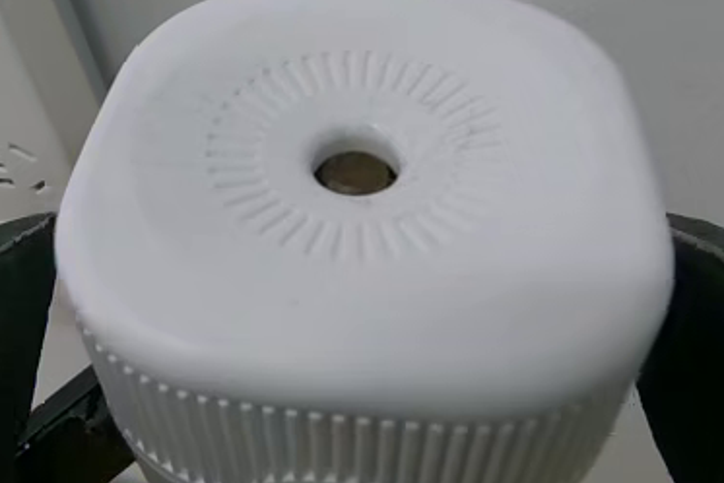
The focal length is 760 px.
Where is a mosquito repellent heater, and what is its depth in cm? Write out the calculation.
Location: (363, 247)
Opposite edges: (64, 199), (648, 343)
Size in pixels = √((648 - 64)² + (343 - 199)²) = 601 px
True size ≈ 5.5 cm
Distance = focal length · true size / size in pixels = 760 · 5.5 / 601 = 7.0 cm
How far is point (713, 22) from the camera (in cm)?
16.2
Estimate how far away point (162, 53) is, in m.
0.088
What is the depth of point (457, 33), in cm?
8.8
